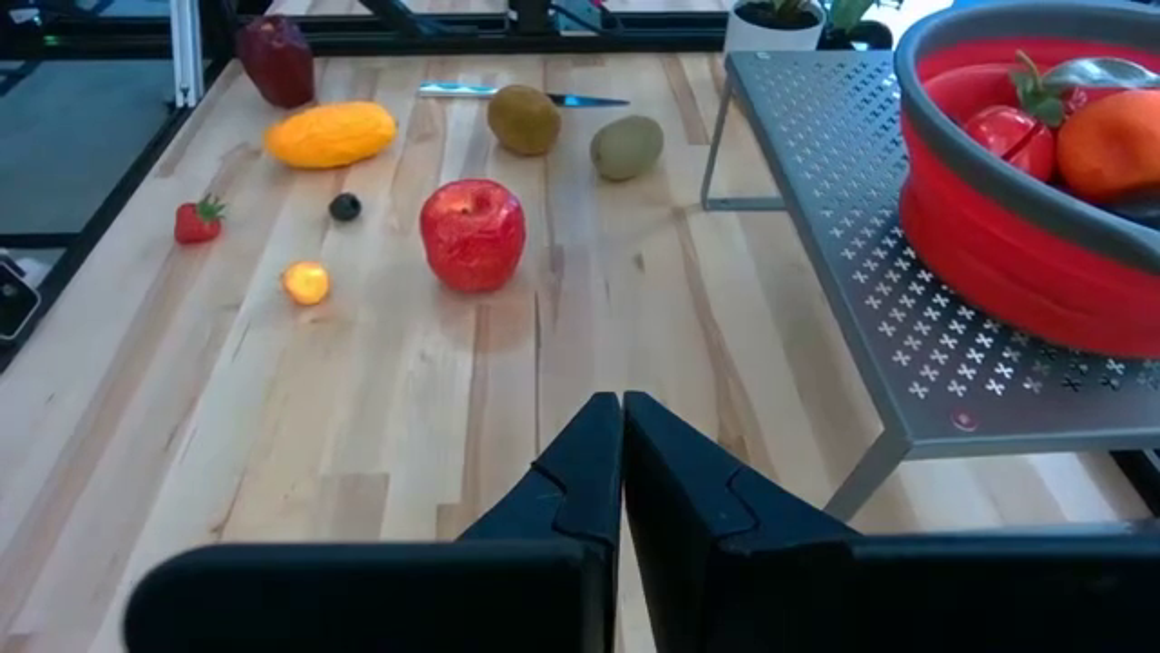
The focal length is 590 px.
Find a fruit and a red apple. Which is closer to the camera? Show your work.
Fruit: pixel (336, 135), depth ~ 52.7 cm
Red apple: pixel (473, 233), depth ~ 39.8 cm
Compare the depths: 39.8 < 52.7
Closer: red apple
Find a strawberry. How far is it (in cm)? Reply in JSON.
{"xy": [200, 216], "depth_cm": 47.7}
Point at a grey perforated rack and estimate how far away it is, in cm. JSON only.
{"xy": [981, 390], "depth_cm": 23.1}
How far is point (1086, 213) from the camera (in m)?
0.176
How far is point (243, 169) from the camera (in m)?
0.549
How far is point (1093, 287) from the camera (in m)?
0.198
